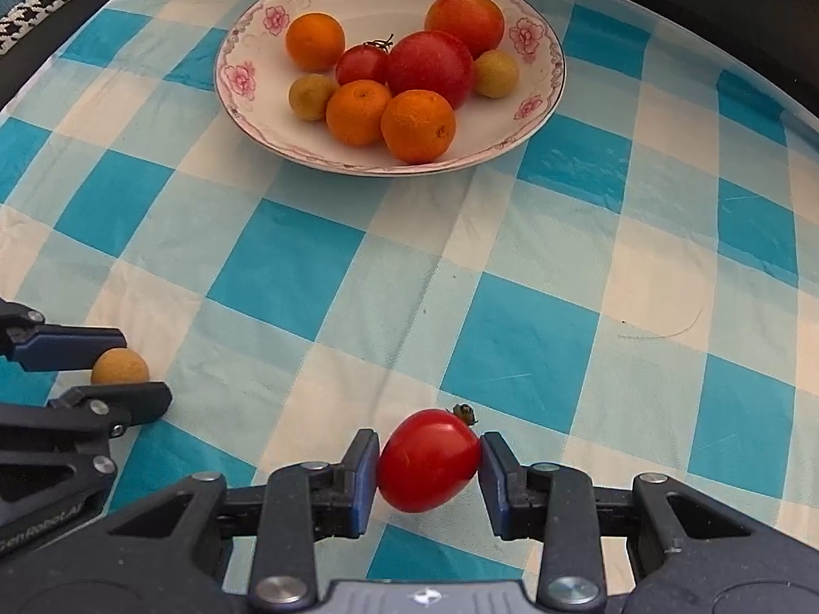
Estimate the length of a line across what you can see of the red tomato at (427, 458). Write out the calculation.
Real size ≈ 2.9 cm
Edge pixels: (421, 410), (435, 508)
Size in pixels = √((435 − 421)² + (508 − 410)²) = 99 px
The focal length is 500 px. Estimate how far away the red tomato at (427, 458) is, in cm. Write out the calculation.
Distance = focal length × real size / size in pixels = 500 × 2.9 / 99 = 14.6 cm
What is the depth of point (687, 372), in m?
0.203
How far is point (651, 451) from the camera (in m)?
0.191
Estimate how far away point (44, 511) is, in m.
0.087
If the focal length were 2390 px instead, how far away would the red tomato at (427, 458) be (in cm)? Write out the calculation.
Distance = focal length × real size / size in pixels = 2390 × 2.9 / 99 = 70.0 cm
